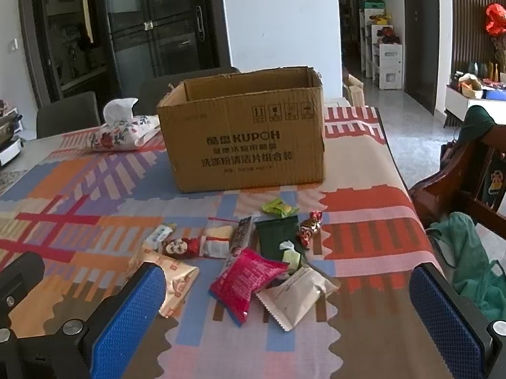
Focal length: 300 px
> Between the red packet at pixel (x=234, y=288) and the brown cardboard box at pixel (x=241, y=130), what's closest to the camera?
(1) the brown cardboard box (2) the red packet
(2)
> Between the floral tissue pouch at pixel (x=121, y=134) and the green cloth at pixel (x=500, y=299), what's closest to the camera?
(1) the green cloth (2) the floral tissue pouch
(1)
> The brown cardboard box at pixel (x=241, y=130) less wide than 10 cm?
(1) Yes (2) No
(2)
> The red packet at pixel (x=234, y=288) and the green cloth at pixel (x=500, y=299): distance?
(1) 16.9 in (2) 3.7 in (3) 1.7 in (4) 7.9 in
(1)
